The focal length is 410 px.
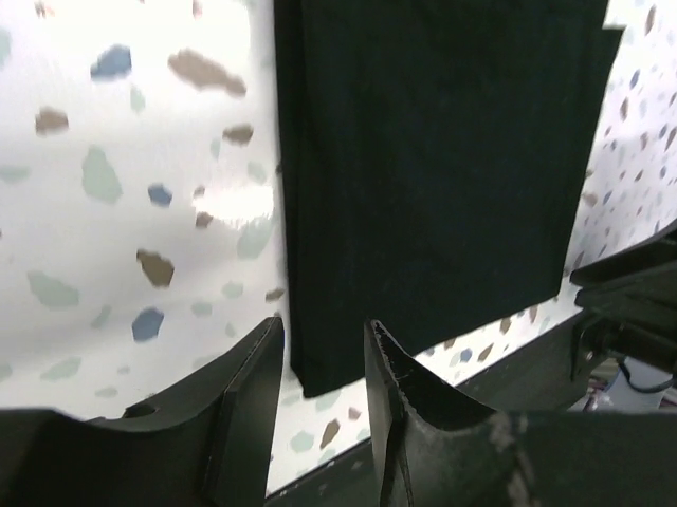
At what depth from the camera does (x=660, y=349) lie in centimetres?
42.0

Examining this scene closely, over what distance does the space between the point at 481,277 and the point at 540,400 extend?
0.21 metres

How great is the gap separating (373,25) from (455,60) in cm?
5.8

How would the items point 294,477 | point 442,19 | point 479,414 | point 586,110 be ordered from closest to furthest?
point 479,414
point 442,19
point 294,477
point 586,110

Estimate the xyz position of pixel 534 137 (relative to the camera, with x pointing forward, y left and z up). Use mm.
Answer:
(286, -132, 83)

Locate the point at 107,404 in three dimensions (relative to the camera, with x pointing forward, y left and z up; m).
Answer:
(0.177, 0.103, -0.064)

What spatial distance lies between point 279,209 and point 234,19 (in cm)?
8.1

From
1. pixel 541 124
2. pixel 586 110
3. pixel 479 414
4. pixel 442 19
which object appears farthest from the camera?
pixel 586 110

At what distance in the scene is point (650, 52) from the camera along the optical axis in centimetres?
35.8

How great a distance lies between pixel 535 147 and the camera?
290 mm

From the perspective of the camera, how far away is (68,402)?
0.551 feet

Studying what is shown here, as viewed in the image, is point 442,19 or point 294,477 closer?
point 442,19

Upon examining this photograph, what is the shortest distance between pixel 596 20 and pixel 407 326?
0.26 metres

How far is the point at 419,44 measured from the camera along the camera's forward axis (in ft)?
0.69

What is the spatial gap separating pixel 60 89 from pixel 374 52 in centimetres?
13.2

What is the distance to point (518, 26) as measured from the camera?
24.7 centimetres

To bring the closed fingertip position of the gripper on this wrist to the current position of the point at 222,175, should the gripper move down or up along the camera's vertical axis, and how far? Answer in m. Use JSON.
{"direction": "up", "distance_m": 0.059}

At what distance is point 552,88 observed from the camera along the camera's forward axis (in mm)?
283

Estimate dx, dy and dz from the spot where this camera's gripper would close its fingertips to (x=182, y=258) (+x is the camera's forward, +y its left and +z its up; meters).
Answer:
(0.030, 0.062, 0.024)

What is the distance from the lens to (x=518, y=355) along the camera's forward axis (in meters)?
0.37

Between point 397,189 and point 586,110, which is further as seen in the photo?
point 586,110

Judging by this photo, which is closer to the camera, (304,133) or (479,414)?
(479,414)

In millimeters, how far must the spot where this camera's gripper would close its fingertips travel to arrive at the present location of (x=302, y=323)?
71

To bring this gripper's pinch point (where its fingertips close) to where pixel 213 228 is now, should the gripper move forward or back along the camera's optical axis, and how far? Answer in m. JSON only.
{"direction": "forward", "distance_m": 0.034}

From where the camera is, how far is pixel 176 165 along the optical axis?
0.545 ft

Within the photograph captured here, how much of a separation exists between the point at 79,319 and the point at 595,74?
14.23 inches

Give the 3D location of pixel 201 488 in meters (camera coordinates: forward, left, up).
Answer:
(0.063, 0.022, -0.036)
